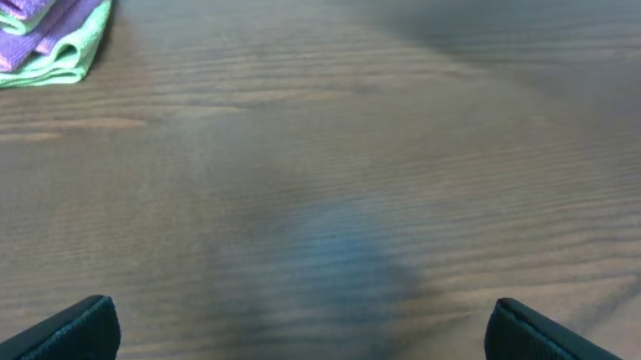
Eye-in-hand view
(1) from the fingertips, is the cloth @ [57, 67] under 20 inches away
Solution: Yep.
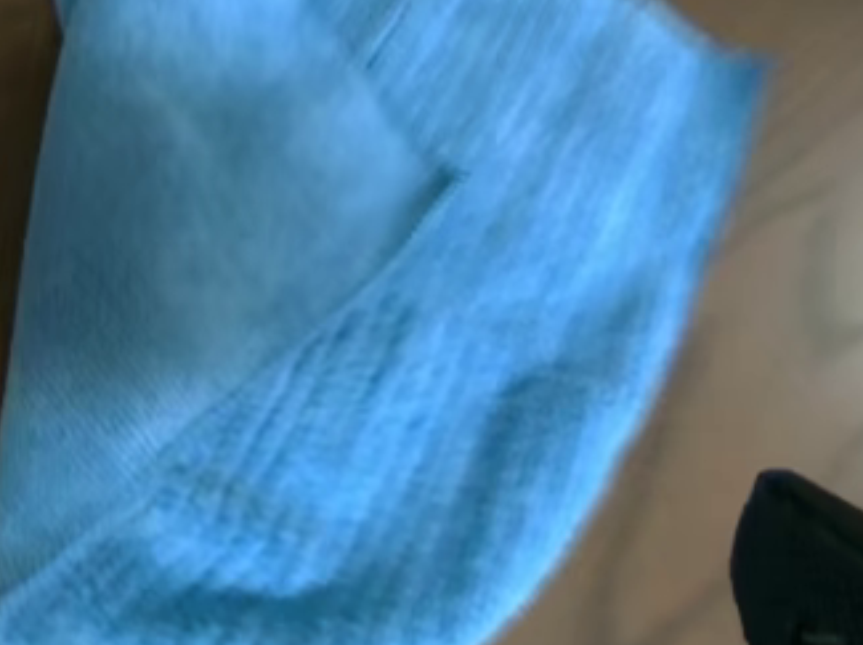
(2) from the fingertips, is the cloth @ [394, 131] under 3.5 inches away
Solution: Nope.
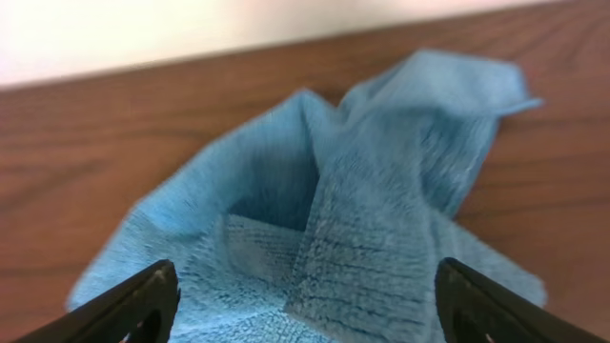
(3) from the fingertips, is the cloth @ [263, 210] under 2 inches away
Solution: Nope.
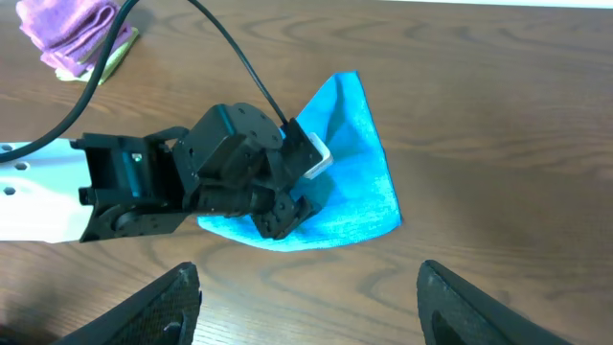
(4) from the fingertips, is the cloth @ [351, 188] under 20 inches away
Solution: Yep.
